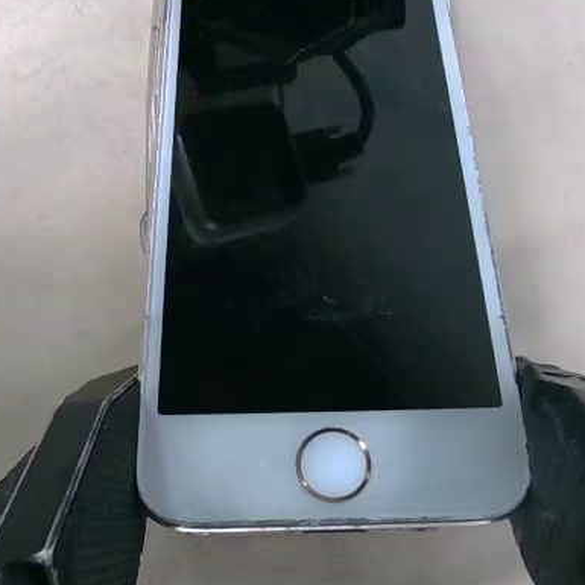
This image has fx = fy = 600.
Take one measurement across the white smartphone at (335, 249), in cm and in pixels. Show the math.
True size ≈ 5.4 cm
Edge pixels: (149, 249), (491, 249)
Size in pixels = 491 − 149 = 342 px
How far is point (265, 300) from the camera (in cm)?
9.2
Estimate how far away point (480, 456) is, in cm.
8.3
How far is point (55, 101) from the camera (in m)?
0.120
